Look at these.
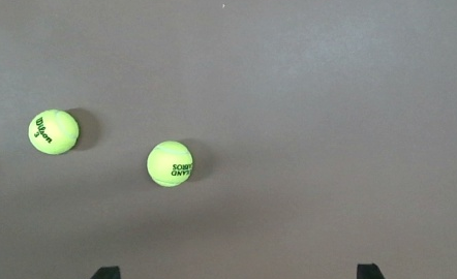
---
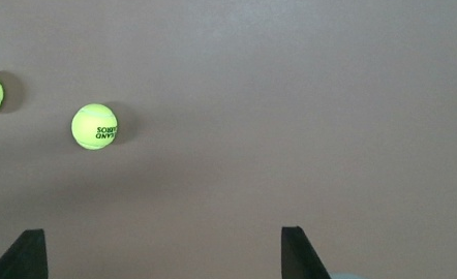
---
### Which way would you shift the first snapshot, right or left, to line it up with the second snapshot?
Left.

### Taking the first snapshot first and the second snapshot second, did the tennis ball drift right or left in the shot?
Left.

